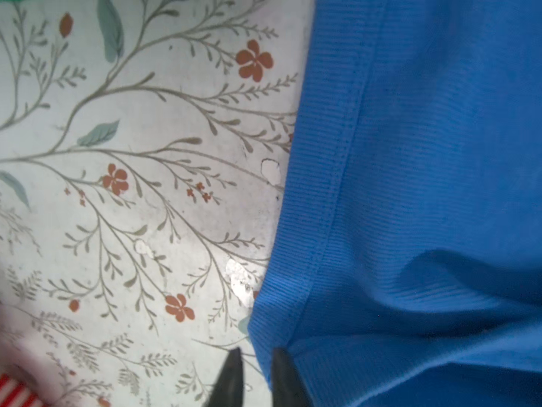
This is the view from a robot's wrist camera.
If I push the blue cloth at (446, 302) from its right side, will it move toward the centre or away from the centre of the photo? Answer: Toward the centre
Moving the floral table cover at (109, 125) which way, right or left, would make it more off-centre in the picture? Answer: Left
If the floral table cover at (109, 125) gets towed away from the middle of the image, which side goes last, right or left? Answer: Right
